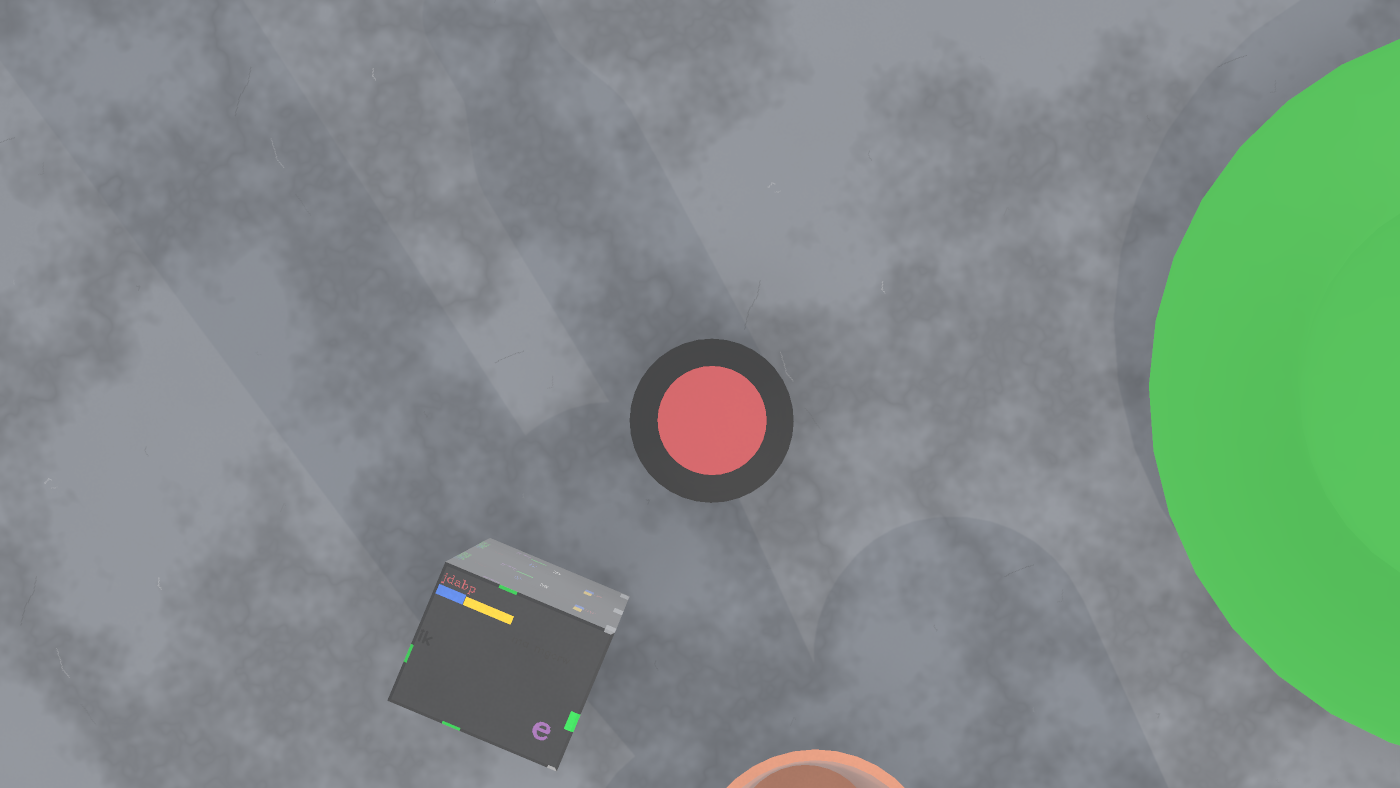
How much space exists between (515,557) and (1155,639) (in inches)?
7.89

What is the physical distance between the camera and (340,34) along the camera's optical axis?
104.8cm

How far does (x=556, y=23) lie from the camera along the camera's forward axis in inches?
41.28

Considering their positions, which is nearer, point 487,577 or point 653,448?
point 487,577

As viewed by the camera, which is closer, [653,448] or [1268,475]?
[653,448]

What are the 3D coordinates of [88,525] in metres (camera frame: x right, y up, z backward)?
(-0.187, -0.040, -1.047)

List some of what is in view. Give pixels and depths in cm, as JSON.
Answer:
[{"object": "bottle", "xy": [711, 420], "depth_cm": 94.2}]

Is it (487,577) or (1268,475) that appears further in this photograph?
(1268,475)

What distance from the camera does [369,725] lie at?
1.05 metres

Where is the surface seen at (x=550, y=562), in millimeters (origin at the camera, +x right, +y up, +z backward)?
(-46, -52, -1047)

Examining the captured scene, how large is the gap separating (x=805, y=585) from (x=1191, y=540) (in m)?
0.12

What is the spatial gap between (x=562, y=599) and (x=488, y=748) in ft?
0.51

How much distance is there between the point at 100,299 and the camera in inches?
41.25

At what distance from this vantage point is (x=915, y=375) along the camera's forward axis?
3.437 feet

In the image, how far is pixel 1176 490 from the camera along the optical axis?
102.8 centimetres

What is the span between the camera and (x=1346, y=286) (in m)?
1.04

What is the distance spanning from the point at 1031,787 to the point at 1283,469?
4.87 inches

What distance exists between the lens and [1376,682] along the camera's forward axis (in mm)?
1031
